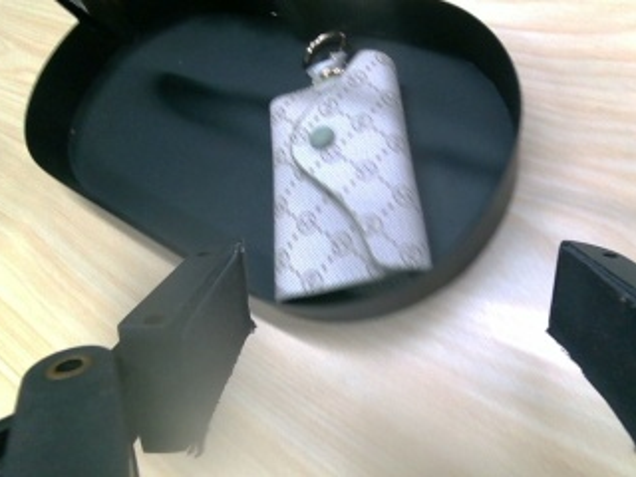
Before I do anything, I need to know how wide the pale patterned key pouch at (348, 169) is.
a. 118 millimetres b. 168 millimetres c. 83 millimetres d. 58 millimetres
d
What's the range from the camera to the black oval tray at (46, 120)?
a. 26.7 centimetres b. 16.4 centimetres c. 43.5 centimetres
a
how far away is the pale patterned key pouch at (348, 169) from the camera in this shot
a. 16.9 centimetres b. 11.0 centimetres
a
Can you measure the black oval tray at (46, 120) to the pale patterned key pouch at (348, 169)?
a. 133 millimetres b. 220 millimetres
b
